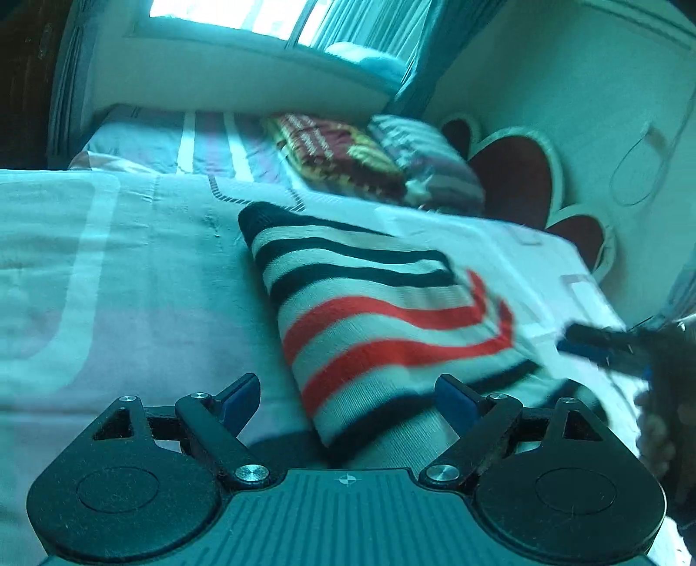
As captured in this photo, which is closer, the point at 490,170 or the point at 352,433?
the point at 352,433

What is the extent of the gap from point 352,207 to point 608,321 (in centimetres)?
73.0

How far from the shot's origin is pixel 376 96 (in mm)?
1656

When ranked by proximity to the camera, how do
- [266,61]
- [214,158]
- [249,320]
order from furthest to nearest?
[266,61]
[214,158]
[249,320]

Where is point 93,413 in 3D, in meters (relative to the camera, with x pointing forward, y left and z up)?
(0.142, 0.153, -0.064)

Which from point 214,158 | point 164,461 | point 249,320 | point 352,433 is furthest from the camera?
point 214,158

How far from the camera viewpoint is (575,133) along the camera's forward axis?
1.233 m

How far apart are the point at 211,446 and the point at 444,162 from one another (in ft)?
5.086

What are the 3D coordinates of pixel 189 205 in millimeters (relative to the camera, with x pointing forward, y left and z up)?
(297, 166, 102)

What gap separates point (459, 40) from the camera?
4.676 feet

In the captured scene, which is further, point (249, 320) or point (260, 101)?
point (260, 101)

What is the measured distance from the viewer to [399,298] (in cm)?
23.9

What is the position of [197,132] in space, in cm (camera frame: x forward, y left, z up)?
(112.6, 64.3, 72.2)

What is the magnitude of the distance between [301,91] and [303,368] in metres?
1.743

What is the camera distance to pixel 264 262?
8.97 inches

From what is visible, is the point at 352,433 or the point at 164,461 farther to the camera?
the point at 352,433

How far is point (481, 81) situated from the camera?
5.489 ft

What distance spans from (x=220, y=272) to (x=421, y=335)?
0.169m

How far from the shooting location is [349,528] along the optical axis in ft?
0.159

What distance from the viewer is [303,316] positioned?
7.49 inches

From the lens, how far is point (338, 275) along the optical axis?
0.217 metres

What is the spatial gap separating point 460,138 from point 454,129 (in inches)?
3.82

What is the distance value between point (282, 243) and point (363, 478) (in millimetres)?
194
